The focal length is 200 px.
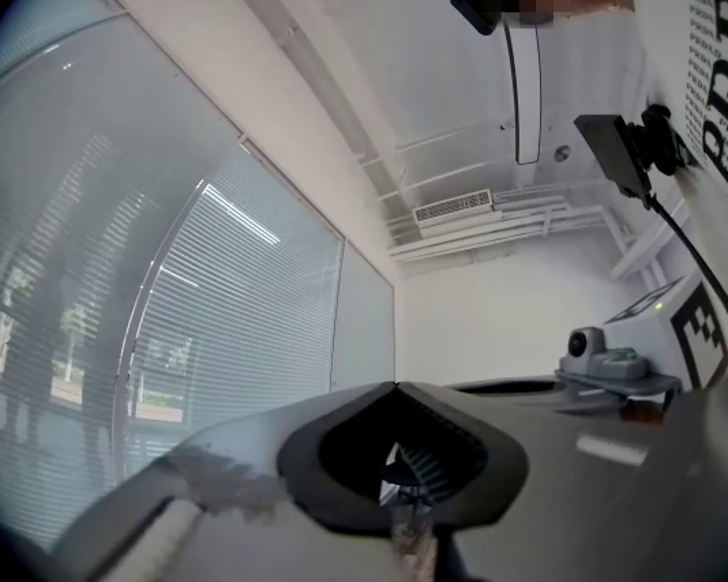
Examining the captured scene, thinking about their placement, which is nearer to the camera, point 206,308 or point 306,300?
point 206,308

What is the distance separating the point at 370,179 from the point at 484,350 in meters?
2.652

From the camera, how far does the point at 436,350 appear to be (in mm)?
2421

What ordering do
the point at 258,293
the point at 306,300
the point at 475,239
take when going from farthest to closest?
the point at 475,239, the point at 306,300, the point at 258,293

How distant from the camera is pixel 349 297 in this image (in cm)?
183.2

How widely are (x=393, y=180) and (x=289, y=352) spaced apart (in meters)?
2.327

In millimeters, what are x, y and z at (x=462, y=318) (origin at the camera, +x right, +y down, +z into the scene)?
(1252, 366, 2438)

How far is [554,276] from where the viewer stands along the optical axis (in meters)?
2.047

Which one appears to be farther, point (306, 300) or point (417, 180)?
point (417, 180)

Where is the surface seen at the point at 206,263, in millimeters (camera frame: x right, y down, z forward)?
(-712, -109, 817)

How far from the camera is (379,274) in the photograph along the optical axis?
2462 millimetres

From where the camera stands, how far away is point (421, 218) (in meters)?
2.294

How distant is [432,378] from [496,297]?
1.311 metres

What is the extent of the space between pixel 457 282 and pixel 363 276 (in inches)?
55.46

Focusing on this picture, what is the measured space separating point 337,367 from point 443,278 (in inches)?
77.31

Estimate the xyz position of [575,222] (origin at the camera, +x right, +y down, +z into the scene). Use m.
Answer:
(2.775, -0.854, 1.791)

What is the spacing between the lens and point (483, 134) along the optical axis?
5.520 ft

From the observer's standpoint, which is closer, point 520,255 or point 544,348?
point 544,348

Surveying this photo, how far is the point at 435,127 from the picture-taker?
1.739 metres

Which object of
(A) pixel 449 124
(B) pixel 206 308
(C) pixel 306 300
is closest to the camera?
(B) pixel 206 308

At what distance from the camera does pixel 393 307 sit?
2697mm

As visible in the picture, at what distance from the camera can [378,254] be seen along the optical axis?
248.3 centimetres

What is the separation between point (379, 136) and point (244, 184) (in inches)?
66.19
